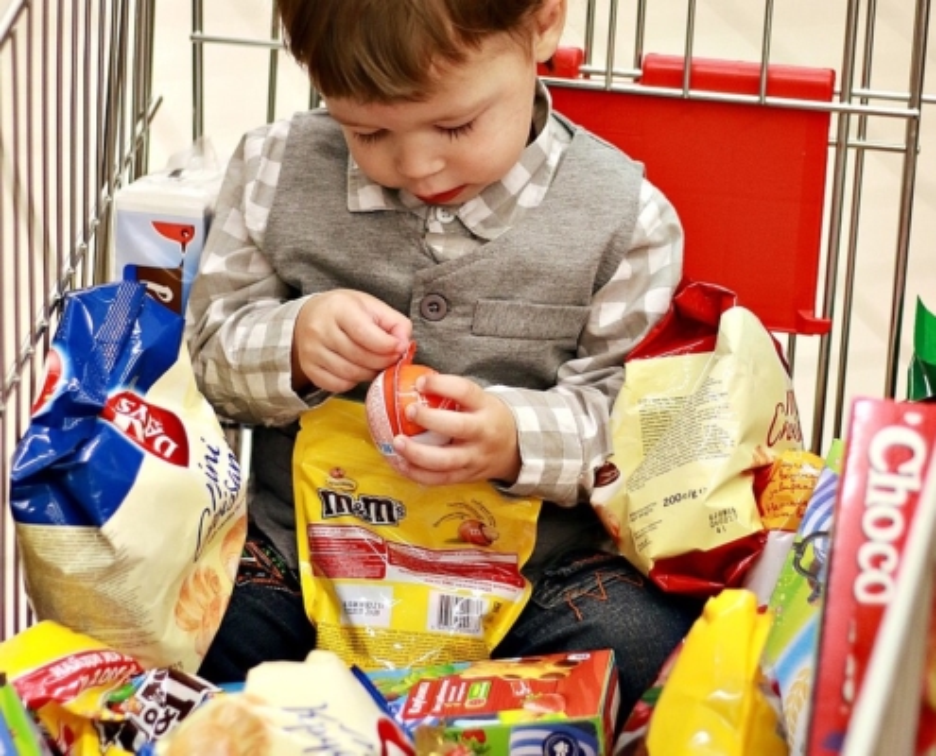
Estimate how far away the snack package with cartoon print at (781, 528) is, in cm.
150.3
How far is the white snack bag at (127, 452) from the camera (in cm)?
141.2
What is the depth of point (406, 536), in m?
1.554
